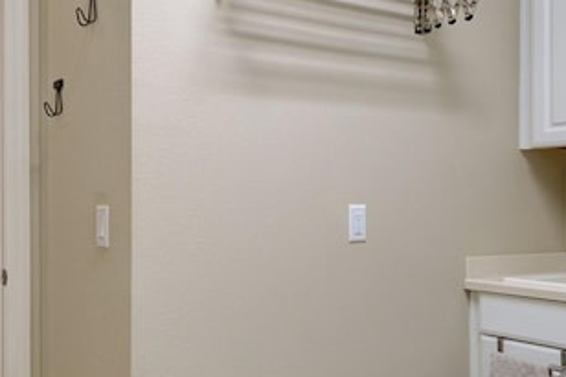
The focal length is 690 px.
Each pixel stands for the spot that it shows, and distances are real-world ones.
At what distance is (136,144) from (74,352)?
2.35 ft

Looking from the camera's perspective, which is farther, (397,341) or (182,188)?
(397,341)

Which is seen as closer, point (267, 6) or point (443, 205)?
point (267, 6)

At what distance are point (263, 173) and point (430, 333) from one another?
2.75ft

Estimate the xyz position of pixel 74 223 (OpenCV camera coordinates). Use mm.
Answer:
(-616, 103, 1991)

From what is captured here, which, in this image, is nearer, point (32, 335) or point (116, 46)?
point (116, 46)

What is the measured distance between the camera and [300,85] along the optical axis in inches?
77.4

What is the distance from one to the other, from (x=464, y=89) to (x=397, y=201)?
0.49 m

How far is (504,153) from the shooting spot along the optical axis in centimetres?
253

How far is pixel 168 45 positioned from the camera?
1.72m

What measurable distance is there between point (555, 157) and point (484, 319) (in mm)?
768

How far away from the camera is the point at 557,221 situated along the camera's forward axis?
2729 millimetres

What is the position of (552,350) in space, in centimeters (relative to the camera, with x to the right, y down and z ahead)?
(82, 50, 214)

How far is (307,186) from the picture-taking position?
1972mm

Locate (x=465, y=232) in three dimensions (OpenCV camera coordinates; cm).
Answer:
(62, 15, 239)

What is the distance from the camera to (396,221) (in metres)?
2.18

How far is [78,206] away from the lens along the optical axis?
1.97 meters

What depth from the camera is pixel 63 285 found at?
206cm

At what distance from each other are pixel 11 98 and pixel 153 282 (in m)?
0.95

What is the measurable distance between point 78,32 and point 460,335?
1564 millimetres

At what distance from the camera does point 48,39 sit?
2.21 m
